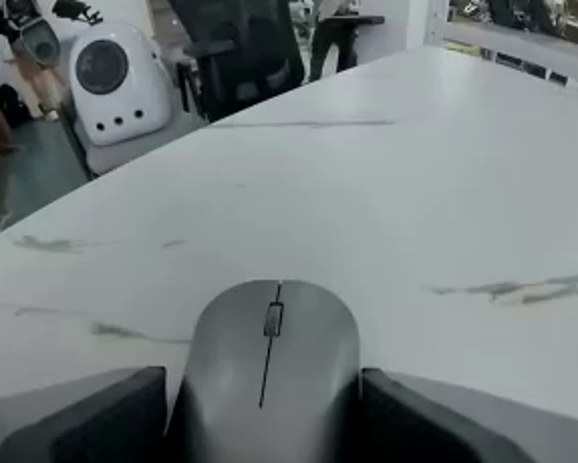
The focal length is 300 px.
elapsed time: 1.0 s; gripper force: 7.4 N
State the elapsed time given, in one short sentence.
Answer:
The elapsed time is 1.0 s.
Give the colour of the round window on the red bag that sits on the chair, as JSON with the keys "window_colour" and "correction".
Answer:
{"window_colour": "black", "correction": "The bag is white, not red."}
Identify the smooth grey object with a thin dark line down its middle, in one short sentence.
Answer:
It is a computer mouse.
What is the true 3D distance from the point at (156, 357) to the smooth grey oval mouse at (264, 399)?
Answer:
Around 0.054 meters.
Now find how far the point at (504, 377) is from the point at (182, 226).
Answer:
0.170 meters or so.
Could you estimate how far the point at (109, 85) is from the camera?
Answer:
Roughly 0.775 meters.
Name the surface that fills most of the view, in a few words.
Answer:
A white marble-patterned tabletop
